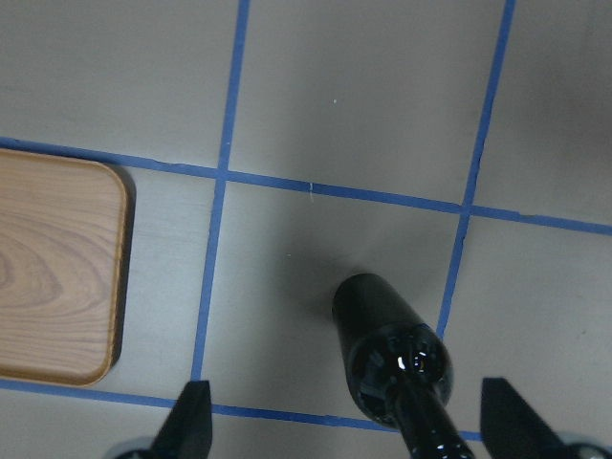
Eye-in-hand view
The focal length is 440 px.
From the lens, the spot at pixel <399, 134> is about 42.9 centimetres away.
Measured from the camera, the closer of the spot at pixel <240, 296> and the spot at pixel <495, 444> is the spot at pixel <495, 444>.
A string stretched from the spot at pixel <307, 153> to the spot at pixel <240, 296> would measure 15.7 centimetres.
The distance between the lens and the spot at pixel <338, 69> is 41.7 centimetres.
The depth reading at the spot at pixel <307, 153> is 42.8 centimetres.
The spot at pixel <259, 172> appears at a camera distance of 42.8 centimetres.
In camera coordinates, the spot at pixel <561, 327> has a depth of 46.7 centimetres.
